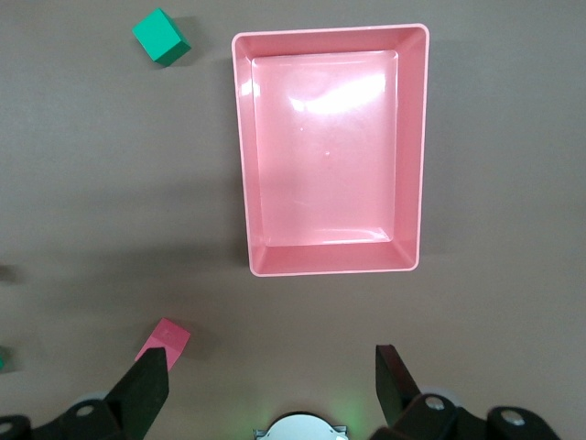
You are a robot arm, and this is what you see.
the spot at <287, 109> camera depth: 54.2 cm
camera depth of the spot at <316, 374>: 67.3 cm
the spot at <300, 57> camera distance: 52.0 cm
